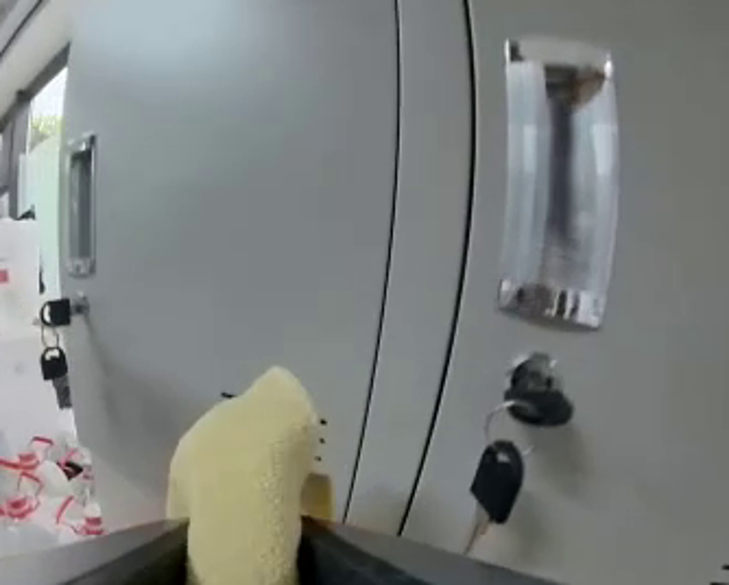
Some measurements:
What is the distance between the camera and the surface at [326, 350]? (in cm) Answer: The surface at [326, 350] sits about 15.7 cm away.
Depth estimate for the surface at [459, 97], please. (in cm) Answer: That's 13.7 cm.
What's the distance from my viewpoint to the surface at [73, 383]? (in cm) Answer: It's about 20.6 cm away.
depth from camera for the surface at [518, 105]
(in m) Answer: Looks like 0.131 m.
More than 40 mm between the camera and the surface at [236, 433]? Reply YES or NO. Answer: YES
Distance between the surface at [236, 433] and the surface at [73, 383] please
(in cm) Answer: 25.0 cm or so.
